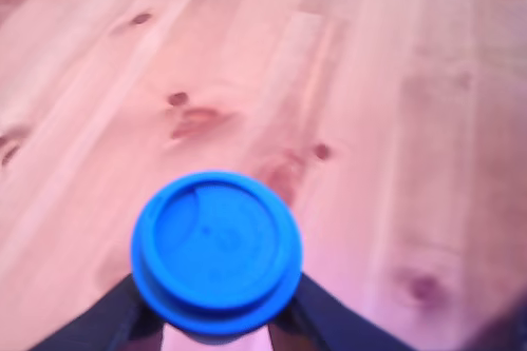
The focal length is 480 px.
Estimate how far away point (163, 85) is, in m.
0.35
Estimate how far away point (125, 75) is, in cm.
36.3
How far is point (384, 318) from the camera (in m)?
0.24
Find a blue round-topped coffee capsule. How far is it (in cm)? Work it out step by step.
Position in the image: (217, 253)
Opposite edges: (160, 189), (272, 318)
Span in pixels = sqrt((272 - 160)^2 + (318 - 189)^2) = 171 px
Actual span ≈ 3.4 cm
Distance = focal length * actual span / span in pixels = 480 * 3.4 / 171 = 9.5 cm
